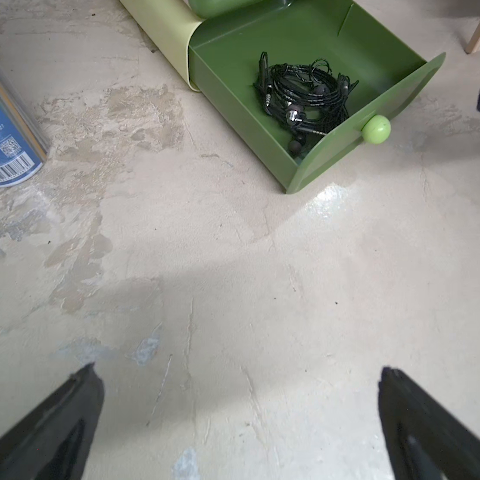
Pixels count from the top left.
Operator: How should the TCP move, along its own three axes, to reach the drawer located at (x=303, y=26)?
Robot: Right by 77 millimetres, then up by 126 millimetres, then forward by 366 millimetres
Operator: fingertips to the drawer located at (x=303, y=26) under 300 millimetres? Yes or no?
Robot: No
